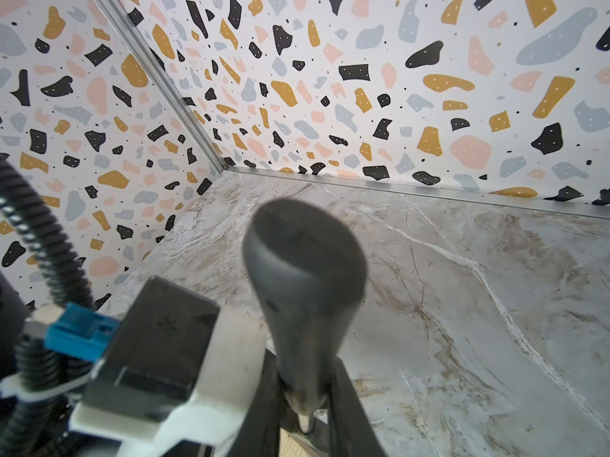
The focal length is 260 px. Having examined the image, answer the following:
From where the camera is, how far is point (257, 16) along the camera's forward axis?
43.6 centimetres

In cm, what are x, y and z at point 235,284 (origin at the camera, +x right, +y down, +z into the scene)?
(-13.4, 10.1, 49.8)

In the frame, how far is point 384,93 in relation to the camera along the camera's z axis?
1.381 feet

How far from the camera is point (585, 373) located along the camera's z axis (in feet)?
0.844

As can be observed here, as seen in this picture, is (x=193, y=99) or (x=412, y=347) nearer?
(x=412, y=347)

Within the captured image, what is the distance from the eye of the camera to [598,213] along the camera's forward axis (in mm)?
350

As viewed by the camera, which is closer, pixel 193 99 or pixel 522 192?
pixel 522 192

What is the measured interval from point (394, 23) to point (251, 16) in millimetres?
247

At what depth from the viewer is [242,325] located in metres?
0.085

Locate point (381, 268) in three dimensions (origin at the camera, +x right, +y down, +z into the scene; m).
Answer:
(0.122, 0.059, 0.408)

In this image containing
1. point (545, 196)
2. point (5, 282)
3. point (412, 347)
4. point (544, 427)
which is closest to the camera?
point (5, 282)

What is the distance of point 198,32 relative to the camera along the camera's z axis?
20.50 inches

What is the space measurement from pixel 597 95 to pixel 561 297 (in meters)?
0.222

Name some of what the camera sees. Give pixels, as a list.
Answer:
- handle (301,269)

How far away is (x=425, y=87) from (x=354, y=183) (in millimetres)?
224

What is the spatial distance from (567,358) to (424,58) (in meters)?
0.375

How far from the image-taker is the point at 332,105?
48.7cm

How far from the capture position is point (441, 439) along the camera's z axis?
265mm
